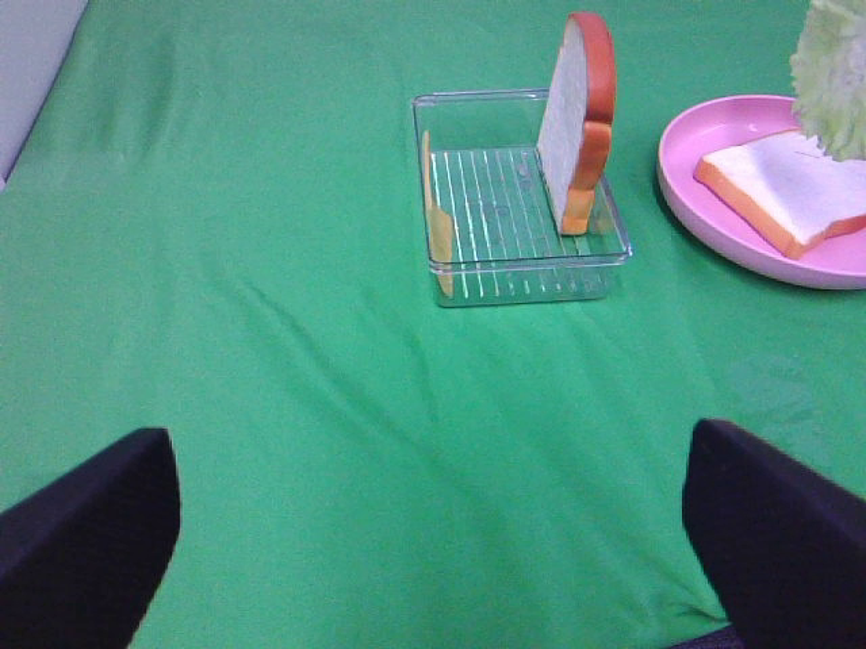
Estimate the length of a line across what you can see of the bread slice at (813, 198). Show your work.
Actual size ≈ 10.3 cm
Edge pixels: (748, 142), (851, 231)
Apparent size = √((851 - 748)² + (231 - 142)²) = 136 px
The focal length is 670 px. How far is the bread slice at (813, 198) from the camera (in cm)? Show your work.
Depth = focal length · actual size / apparent size = 670 · 10.3 / 136 = 50.7 cm
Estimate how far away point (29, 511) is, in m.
0.088
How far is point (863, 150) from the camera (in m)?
0.409
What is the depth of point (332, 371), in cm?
42.6
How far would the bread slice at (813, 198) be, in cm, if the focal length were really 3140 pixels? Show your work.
Depth = focal length · actual size / apparent size = 3140 · 10.3 / 136 = 237.8 cm
